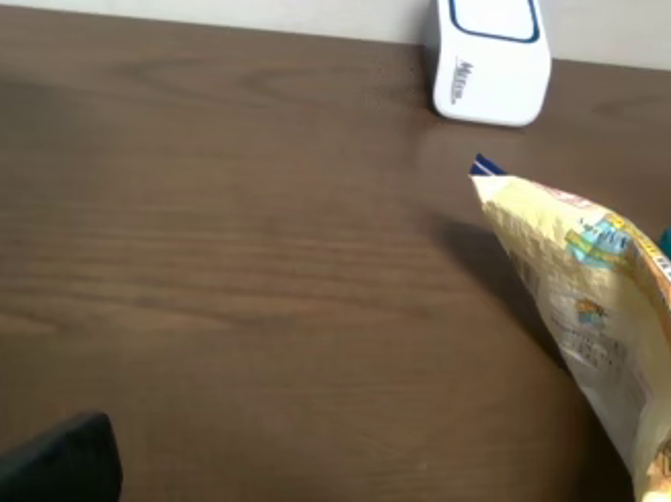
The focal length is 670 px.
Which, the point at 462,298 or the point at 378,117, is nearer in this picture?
the point at 462,298

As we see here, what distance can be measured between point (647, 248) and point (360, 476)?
144mm

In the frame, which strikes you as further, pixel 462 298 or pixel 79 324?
pixel 462 298

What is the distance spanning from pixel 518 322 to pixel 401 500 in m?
0.123

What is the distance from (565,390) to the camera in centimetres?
31.2

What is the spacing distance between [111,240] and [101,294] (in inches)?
1.51

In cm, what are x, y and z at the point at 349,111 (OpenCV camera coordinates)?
(1.2, -10.4, 49.7)

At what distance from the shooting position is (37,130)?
1.402 ft

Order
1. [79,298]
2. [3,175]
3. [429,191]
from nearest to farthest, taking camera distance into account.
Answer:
[79,298], [3,175], [429,191]

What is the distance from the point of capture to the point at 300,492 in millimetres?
262

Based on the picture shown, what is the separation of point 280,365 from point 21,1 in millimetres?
416

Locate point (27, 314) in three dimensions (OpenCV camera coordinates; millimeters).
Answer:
(-133, 27, 316)

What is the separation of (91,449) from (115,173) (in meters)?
0.328

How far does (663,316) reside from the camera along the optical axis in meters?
0.228

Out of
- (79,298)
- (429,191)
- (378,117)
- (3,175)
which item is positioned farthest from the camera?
(378,117)

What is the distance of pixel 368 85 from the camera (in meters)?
0.534

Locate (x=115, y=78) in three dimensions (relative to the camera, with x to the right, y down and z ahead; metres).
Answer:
(-0.152, -0.122, 0.488)

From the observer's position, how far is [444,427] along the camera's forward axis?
291mm

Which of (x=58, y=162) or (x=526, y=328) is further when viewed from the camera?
(x=58, y=162)

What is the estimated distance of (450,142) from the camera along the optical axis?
1.580 ft

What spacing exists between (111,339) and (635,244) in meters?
0.226

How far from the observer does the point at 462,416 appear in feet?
0.969

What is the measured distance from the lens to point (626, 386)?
259 millimetres
